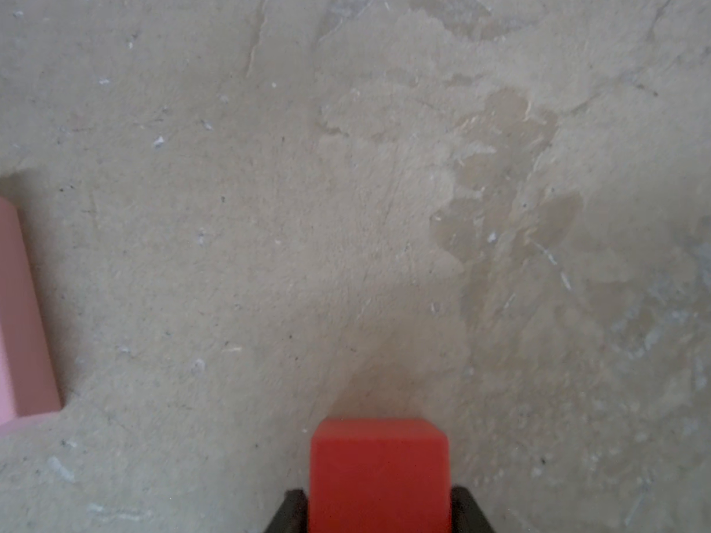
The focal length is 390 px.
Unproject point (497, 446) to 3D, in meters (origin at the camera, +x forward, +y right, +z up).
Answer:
(0.107, 0.041, -0.048)

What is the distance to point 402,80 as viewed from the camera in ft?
0.436

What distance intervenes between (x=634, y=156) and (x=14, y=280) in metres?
0.190

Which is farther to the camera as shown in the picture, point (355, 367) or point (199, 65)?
point (199, 65)

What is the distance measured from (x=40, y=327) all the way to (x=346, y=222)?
0.300 ft

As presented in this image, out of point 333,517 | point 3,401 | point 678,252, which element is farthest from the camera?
point 678,252

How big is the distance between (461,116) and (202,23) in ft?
0.299

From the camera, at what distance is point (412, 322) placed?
0.115m

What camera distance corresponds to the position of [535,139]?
128 mm

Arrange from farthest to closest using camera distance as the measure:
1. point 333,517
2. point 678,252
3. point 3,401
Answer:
point 678,252, point 3,401, point 333,517

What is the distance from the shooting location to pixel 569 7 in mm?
139

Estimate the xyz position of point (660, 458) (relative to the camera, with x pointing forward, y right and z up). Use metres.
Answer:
(0.106, 0.088, -0.052)

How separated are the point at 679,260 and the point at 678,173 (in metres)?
0.028

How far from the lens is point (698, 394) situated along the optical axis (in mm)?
109

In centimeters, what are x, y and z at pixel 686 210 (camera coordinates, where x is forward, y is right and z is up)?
(12.2, 10.7, 1.7)

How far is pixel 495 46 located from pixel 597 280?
8.1cm

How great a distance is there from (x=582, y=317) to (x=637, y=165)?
5.2 centimetres

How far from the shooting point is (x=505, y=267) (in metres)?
0.119

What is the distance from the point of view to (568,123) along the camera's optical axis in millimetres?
129

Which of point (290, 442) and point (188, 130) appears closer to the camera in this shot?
point (290, 442)

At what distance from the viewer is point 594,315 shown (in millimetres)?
115

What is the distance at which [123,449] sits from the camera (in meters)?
0.109
